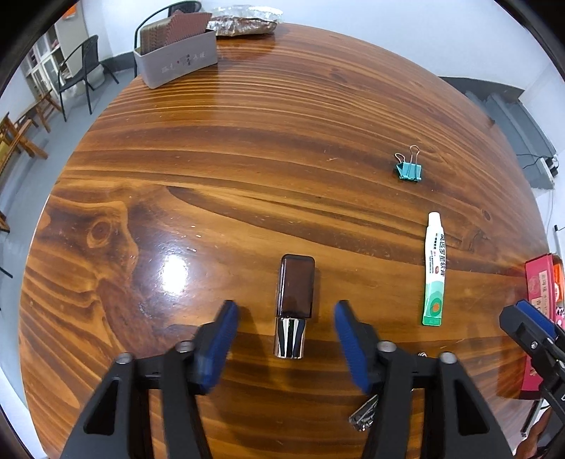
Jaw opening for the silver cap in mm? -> 16
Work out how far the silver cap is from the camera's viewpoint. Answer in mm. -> 112
